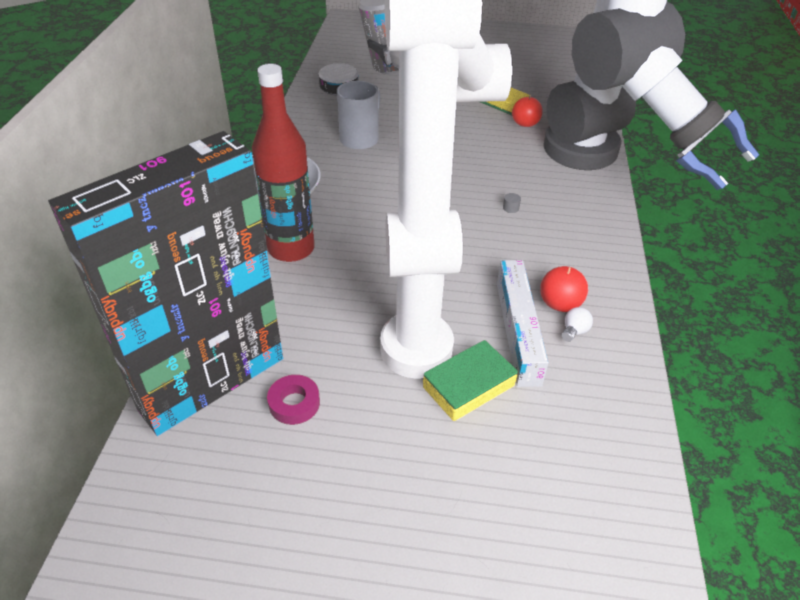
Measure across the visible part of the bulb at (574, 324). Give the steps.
Actual size ≈ 5.4 cm
Edge pixels: (562, 337), (588, 311)
Size in the image = √((588 − 562)² + (337 − 311)²) = 37 px
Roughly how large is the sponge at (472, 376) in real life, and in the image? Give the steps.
Actual size ≈ 11.1 cm
Edge pixels: (434, 399), (504, 358)
Size in the image = √((504 − 434)² + (399 − 358)²) = 81 px
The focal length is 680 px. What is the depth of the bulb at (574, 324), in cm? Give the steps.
Depth = focal length × actual size ÷ size in the image = 680 × 5.4 ÷ 37 = 99.2 cm
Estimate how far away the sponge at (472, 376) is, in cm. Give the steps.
Depth = focal length × actual size ÷ size in the image = 680 × 11.1 ÷ 81 = 93.2 cm
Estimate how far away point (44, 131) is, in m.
1.19
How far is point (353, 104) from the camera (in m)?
1.24
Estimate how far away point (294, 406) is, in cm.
85.1
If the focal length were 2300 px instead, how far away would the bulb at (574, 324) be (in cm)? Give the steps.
Depth = focal length × actual size ÷ size in the image = 2300 × 5.4 ÷ 37 = 335.7 cm
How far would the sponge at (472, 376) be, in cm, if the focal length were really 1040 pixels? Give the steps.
Depth = focal length × actual size ÷ size in the image = 1040 × 11.1 ÷ 81 = 142.5 cm
